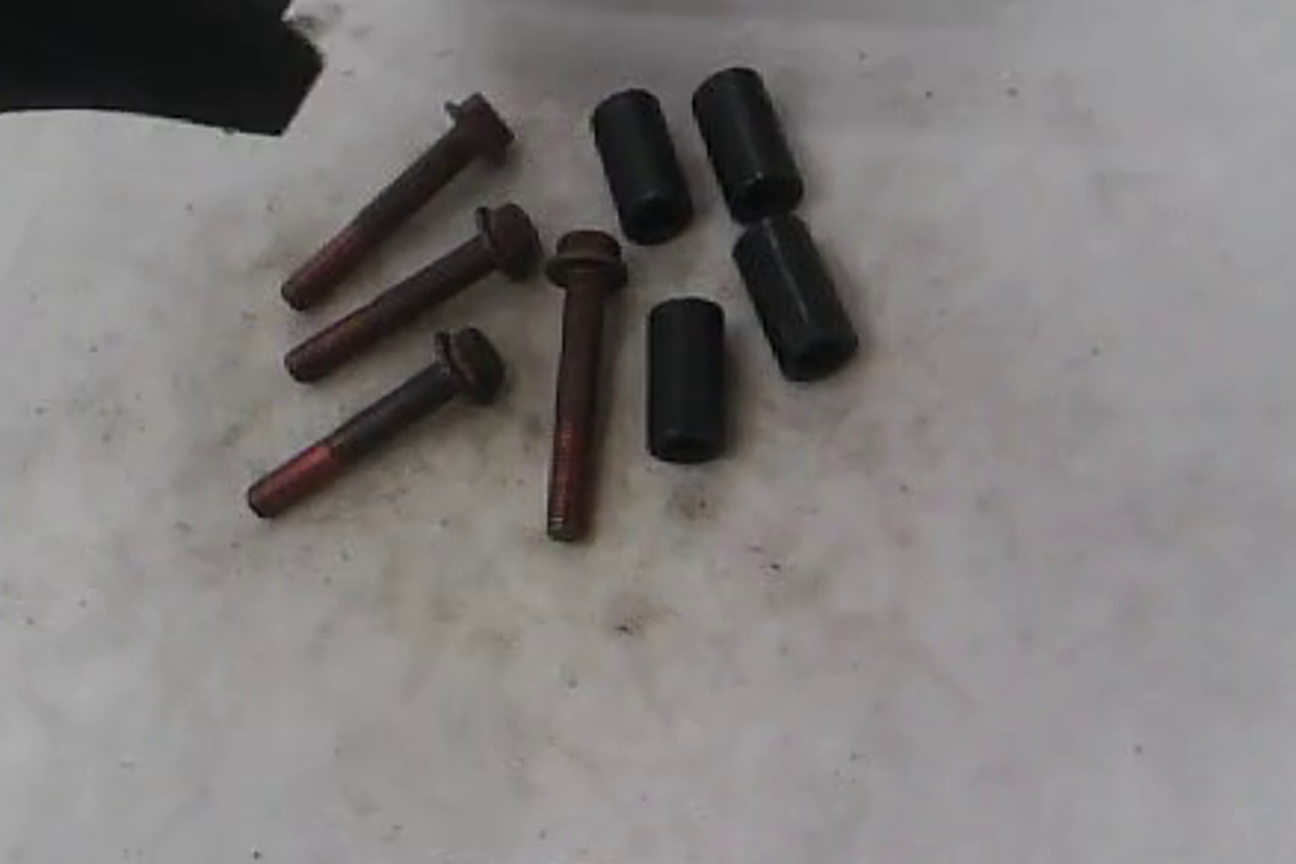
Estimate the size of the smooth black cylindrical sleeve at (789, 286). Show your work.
Actual span: about 3.7 cm
Opposite edges: (762, 222), (828, 374)
Apparent span = sqrt((828 - 762)^2 + (374 - 222)^2) = 166 px
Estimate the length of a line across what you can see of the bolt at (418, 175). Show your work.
Actual span: about 7.1 cm
Opposite edges: (285, 281), (496, 114)
Apparent span = sqrt((496 - 285)^2 + (281 - 114)^2) = 269 px
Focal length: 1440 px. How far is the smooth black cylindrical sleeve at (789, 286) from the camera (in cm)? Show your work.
Distance = focal length * actual span / apparent span = 1440 * 3.7 / 166 = 32.1 cm
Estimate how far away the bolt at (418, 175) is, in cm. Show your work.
Distance = focal length * actual span / apparent span = 1440 * 7.1 / 269 = 38.0 cm
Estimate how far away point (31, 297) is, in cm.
43.4
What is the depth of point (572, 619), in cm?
32.9
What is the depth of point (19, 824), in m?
0.371
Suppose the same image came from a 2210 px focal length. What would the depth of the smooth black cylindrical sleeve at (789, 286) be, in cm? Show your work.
Distance = focal length * actual span / apparent span = 2210 * 3.7 / 166 = 49.3 cm
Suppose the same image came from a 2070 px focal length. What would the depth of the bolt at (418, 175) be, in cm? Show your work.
Distance = focal length * actual span / apparent span = 2070 * 7.1 / 269 = 54.6 cm
